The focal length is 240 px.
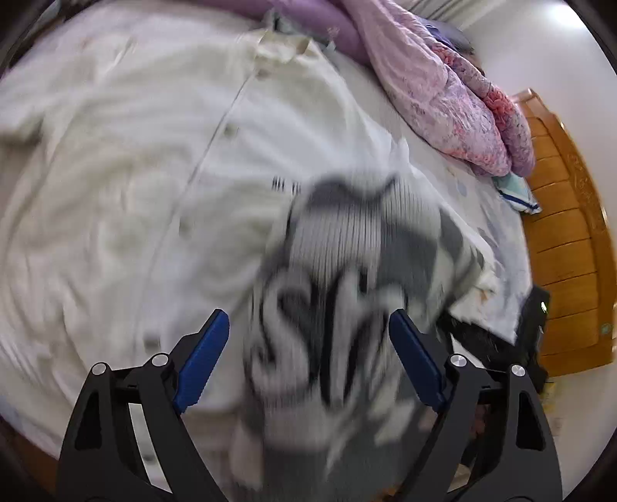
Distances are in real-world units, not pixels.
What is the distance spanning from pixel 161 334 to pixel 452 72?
0.944 meters

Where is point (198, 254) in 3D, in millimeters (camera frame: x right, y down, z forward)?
(-97, 5, 185)

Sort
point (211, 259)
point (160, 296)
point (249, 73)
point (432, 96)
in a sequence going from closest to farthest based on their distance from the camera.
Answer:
point (160, 296) → point (211, 259) → point (249, 73) → point (432, 96)

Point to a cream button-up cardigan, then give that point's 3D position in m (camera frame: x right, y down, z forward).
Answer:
[135,174], at (-0.162, -0.068, 0.164)

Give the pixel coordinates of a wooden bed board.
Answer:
[567, 239]

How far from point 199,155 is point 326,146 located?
0.163 metres

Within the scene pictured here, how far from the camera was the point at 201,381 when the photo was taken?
75 millimetres

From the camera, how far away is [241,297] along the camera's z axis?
0.196 metres

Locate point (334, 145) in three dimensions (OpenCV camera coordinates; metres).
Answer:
(0.032, -0.139, 0.297)

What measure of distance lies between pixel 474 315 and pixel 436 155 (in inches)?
15.94

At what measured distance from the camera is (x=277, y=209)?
22.8 cm

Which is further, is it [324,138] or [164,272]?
[324,138]

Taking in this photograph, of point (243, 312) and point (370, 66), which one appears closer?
point (243, 312)

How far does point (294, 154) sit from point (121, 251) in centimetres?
21.1

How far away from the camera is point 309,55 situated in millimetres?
303

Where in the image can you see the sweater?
(347, 232)

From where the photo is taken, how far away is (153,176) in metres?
0.173

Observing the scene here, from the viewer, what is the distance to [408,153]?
0.412 metres

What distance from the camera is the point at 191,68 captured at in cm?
21.5

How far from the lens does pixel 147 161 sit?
172 millimetres
